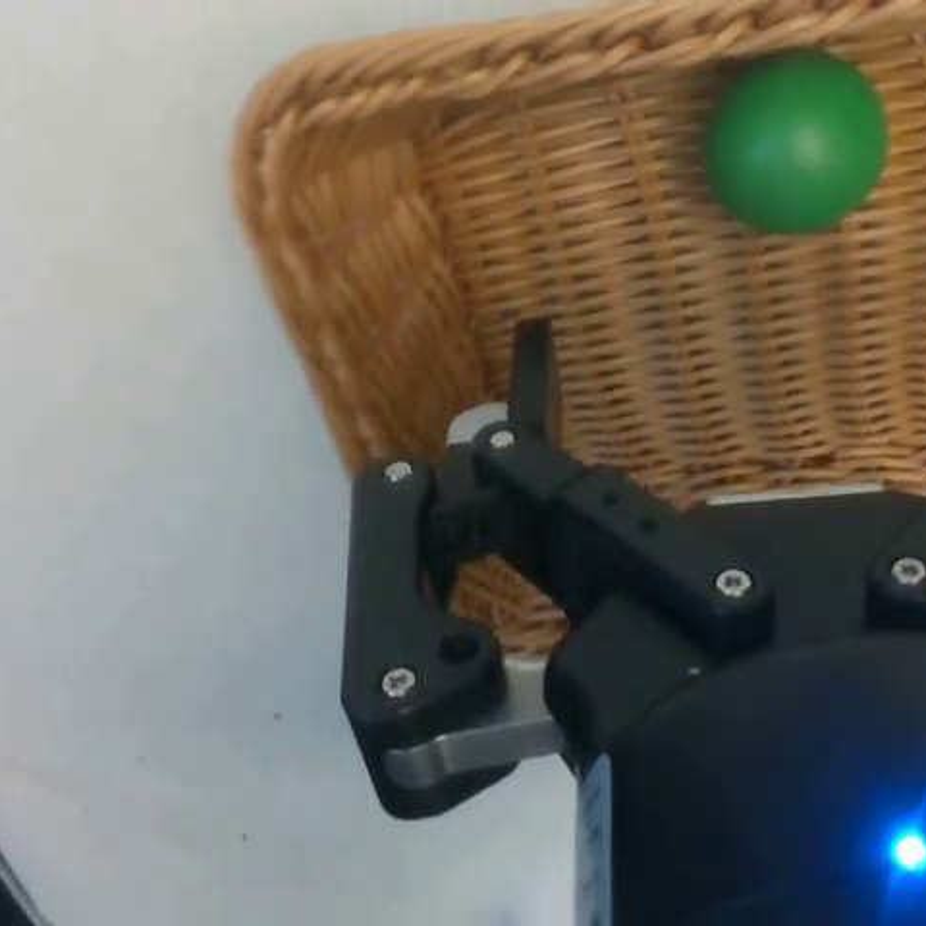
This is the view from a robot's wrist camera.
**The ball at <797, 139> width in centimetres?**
~4.2 cm

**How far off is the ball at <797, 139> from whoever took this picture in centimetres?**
~27.0 cm

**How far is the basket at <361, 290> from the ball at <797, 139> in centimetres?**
~11.5 cm

